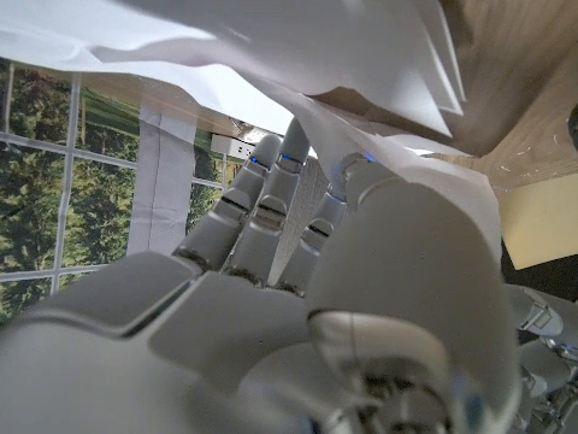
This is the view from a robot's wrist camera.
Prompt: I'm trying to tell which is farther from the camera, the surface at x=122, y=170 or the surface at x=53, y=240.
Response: the surface at x=122, y=170

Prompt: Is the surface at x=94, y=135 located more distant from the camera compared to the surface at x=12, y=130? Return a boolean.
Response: true

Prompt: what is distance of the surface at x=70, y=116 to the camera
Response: 53.0 cm

